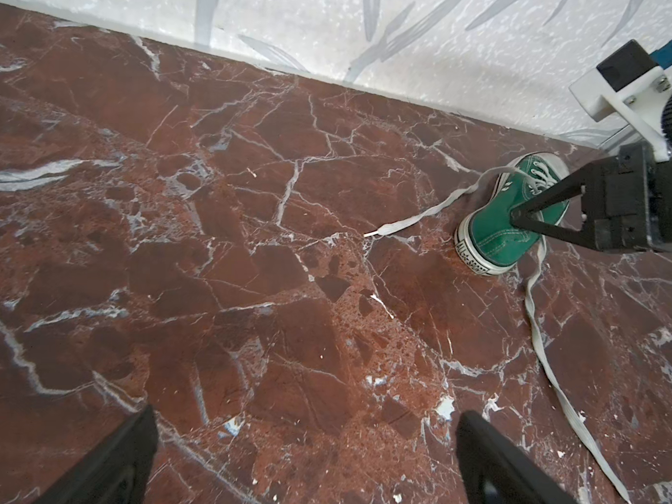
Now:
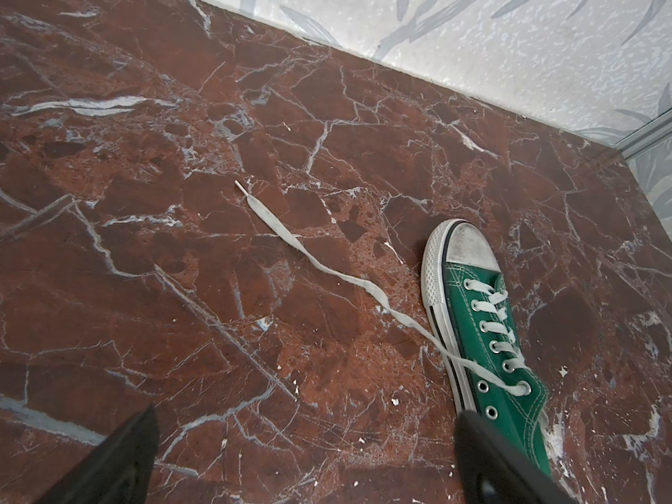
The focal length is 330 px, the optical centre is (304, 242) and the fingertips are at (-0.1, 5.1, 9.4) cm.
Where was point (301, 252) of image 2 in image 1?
[275, 323]
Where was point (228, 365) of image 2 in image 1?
[190, 491]
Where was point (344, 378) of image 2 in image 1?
[335, 479]
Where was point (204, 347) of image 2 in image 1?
[158, 473]
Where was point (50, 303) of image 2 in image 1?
out of view
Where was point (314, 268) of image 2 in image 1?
[291, 341]
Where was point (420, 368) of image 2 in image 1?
[423, 448]
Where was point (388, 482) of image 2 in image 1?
out of view
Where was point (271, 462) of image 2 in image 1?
out of view
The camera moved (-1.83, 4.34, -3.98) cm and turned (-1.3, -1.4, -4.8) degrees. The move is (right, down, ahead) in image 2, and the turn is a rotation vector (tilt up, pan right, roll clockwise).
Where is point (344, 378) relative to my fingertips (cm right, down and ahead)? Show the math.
In image 1: (335, 479)
Lens distortion: small
Without the rotation = (335, 479) rotated by (1.3, 1.4, 4.8) degrees = (323, 470)
Parallax in y = 470 - 378 = 92 px
Pixels from centre = 470 - 242 = 228 px
Depth = (focal length * move down - pixels from centre * move ahead) / parallax = (330 * 4.34 - 228 * (-3.98)) / 92 = (1432.2 - (-907.44)) / 92 = 2339.64 / 92 = 25.4 cm
Right of the camera ≈ 3.1 cm
Down from the camera ≈ 9.8 cm
From the fingertips = (right, down, depth) - fingertips = (3.1, 9.8, 25.4) - (-0.1, 5.1, 9.4) = (3.2, 4.7, 16.0) cm
Is that point where the fingertips would close? no
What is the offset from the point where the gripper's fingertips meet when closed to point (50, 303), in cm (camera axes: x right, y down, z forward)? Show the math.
In image 1: out of view, so can't triangulate
Depth by eye ≈ 21.4 cm
Right of the camera ≈ -16.5 cm
Down from the camera ≈ 3.7 cm
From the fingertips = (right, down, depth) - fingertips = (-16.5, 3.7, 21.4) - (-0.1, 5.1, 9.4) = (-16.4, -1.4, 12.0) cm
Is that point where the fingertips would close? no
